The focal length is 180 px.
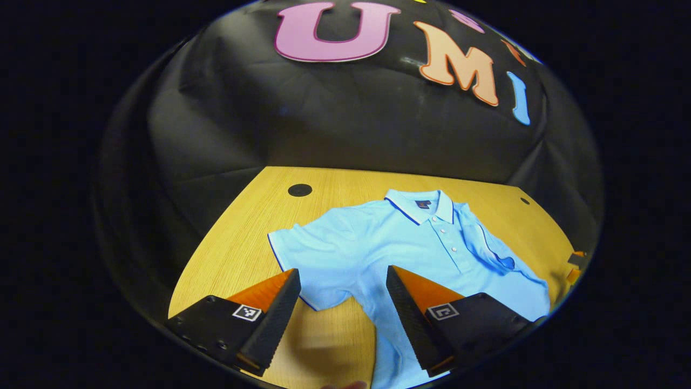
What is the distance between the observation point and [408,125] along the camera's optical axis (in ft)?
1.256

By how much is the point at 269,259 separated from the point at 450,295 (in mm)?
207

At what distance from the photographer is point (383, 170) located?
464 mm

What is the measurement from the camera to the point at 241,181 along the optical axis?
1.388 ft

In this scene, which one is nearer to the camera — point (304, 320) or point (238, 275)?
point (304, 320)

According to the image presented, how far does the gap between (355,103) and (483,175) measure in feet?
1.751

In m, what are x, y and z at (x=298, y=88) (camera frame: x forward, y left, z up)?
(0.314, 0.108, 0.292)

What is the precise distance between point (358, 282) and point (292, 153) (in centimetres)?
36.9

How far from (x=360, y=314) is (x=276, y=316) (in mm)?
112

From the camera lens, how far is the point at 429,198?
36.1 centimetres

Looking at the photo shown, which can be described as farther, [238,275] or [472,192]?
[472,192]

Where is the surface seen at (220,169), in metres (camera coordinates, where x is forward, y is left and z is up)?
(0.387, 0.349, 0.094)

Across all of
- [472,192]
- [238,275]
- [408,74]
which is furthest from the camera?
[472,192]

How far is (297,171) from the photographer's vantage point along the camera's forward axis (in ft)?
1.378

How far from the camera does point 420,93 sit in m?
0.329

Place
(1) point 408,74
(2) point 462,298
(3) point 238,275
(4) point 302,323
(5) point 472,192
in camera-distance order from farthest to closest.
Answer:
(5) point 472,192, (1) point 408,74, (3) point 238,275, (4) point 302,323, (2) point 462,298

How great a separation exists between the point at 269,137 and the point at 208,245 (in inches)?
12.40

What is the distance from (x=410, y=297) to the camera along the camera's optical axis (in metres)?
0.090

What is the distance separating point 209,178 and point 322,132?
0.359m

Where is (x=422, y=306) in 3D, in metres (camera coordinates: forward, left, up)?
(0.076, -0.046, -0.072)

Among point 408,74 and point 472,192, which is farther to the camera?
point 472,192

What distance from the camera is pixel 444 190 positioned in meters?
0.421

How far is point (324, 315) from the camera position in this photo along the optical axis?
14.4 cm
